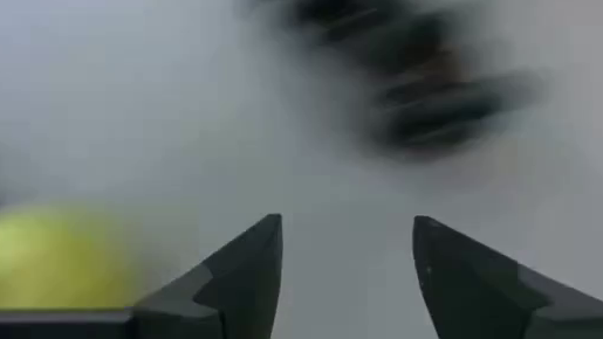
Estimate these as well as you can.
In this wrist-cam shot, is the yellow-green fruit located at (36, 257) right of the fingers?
No.
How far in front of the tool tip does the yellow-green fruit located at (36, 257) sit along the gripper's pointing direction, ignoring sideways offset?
0.050 metres.
